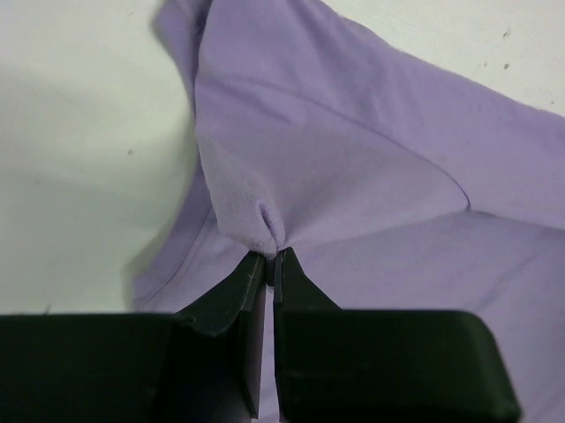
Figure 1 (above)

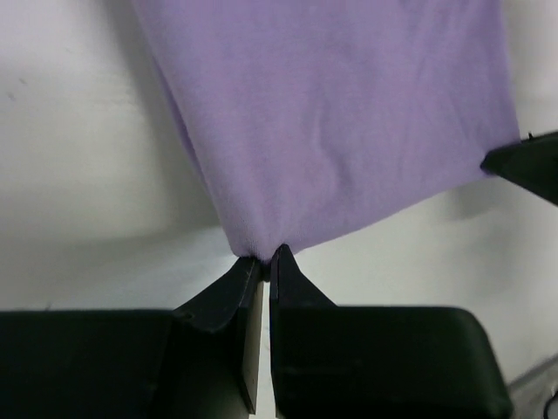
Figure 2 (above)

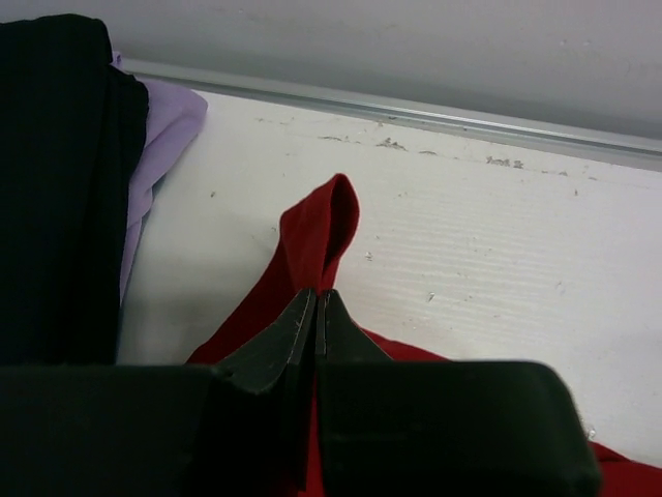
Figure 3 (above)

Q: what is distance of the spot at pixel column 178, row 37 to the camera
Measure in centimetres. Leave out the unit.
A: 29.3
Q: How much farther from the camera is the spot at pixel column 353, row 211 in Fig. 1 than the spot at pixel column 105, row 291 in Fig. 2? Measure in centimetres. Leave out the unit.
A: 8.5
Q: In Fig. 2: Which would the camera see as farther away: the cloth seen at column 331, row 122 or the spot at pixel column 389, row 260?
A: spot at pixel column 389, row 260
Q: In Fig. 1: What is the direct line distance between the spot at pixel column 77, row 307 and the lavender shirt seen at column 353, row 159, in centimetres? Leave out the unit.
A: 20.7
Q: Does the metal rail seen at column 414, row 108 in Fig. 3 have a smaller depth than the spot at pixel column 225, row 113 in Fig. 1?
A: no
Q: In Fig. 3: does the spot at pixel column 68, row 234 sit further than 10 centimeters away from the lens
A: yes
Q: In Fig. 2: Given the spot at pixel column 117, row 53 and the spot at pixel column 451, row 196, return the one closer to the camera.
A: spot at pixel column 117, row 53
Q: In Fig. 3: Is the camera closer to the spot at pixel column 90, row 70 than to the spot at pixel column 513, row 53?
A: yes
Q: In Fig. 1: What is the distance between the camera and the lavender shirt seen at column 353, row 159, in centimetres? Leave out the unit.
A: 24.0
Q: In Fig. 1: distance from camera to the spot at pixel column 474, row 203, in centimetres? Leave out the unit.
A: 27.8
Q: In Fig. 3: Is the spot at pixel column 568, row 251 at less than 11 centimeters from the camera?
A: no
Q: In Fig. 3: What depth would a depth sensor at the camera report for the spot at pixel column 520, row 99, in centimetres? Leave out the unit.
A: 30.4
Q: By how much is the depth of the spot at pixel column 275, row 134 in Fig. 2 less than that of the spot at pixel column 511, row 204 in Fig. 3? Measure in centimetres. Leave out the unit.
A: 10.4
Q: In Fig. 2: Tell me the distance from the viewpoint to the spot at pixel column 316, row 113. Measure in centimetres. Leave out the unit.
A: 17.0
